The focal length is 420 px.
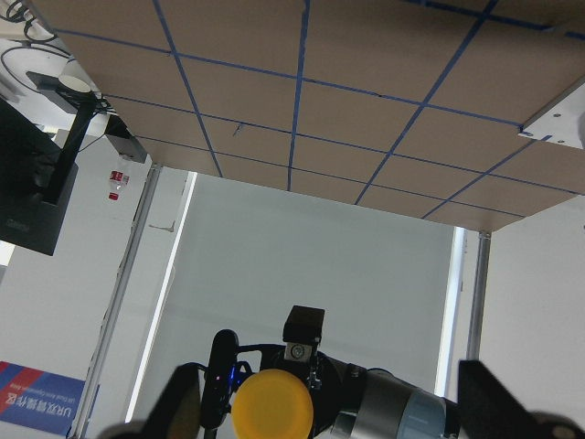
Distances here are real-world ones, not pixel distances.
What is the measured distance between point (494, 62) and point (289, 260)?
2024 millimetres

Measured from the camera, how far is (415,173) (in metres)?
1.124

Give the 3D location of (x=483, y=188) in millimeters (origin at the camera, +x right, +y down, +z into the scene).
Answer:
(498, -75, 1130)

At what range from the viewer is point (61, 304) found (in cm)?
249.6

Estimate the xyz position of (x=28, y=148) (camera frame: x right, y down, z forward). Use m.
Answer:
(-0.737, -0.187, 1.154)

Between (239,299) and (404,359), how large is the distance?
1053 millimetres

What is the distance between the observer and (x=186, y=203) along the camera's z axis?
260.4cm

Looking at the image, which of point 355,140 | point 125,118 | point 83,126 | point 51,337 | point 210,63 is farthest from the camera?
point 51,337

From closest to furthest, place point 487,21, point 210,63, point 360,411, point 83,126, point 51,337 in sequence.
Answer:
point 360,411
point 487,21
point 210,63
point 83,126
point 51,337

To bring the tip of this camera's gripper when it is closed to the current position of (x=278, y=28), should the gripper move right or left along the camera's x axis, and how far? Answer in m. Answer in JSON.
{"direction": "left", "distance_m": 0.042}

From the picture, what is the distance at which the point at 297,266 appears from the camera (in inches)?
101.31

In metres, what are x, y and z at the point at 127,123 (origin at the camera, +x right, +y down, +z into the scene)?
(-0.474, -0.261, 1.175)

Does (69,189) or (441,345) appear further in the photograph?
(441,345)

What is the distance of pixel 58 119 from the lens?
1405 mm

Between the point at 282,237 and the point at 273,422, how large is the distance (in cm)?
237.5

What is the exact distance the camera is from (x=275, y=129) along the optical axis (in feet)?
3.381

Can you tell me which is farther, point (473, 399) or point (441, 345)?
point (441, 345)

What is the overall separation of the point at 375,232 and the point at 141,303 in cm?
147.4

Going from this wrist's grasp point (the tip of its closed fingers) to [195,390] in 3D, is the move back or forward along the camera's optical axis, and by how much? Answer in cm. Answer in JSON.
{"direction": "back", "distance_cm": 2.1}

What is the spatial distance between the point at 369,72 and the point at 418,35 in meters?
0.124

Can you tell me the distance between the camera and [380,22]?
2.016 feet

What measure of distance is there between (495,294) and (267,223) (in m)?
1.435

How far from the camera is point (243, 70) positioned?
807mm

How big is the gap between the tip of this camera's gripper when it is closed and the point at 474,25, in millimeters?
583

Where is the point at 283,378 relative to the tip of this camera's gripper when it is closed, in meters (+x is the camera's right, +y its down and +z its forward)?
(-0.018, 0.029, 0.073)

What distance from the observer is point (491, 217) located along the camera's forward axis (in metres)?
1.344

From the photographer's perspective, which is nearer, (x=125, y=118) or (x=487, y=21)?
(x=487, y=21)
